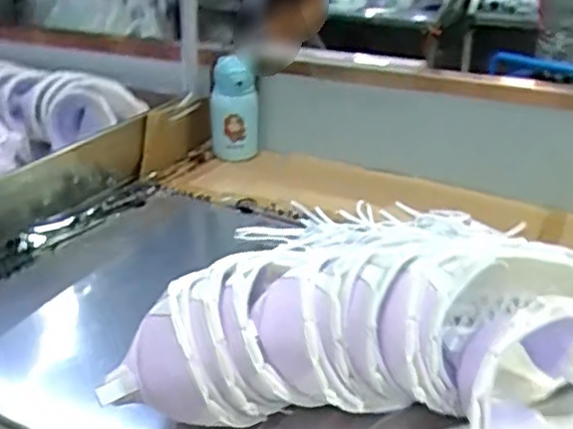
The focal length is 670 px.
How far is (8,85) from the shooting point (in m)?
1.320

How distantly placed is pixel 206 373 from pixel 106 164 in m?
0.513

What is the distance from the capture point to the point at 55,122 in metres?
1.332

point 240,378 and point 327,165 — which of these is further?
point 327,165

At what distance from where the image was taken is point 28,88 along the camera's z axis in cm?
124.0

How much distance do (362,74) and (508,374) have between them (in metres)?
0.613

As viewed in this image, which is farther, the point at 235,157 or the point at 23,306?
the point at 235,157

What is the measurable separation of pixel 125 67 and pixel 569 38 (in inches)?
69.79

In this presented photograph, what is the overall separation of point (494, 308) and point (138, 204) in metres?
0.587

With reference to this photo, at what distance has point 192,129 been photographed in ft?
3.959

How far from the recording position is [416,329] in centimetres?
59.9

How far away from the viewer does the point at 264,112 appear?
3.853 feet

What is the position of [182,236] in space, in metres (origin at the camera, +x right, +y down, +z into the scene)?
(-0.165, 0.034, 1.058)

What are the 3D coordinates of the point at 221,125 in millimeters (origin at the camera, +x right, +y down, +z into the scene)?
(-118, -160, 1210)

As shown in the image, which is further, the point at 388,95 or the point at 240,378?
the point at 388,95

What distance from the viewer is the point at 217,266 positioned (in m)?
0.629

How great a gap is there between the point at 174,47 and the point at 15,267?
21.75 inches

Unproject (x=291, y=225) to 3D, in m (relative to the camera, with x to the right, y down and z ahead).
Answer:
(0.007, 0.015, 0.968)

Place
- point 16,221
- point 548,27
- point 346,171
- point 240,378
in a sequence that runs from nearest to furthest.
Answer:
1. point 240,378
2. point 16,221
3. point 346,171
4. point 548,27

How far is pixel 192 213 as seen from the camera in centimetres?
107.0

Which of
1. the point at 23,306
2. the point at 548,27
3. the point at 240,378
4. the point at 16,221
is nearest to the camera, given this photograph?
the point at 240,378

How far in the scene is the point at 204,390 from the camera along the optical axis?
0.575 metres

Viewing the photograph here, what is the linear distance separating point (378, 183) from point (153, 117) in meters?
0.393
